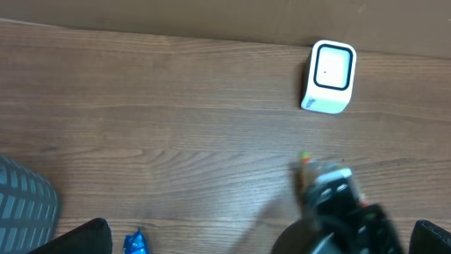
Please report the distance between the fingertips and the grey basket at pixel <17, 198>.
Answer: 0.371 m.
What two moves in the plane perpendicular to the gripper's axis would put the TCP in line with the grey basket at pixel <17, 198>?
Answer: Left: 0.284 m, down: 0.141 m.
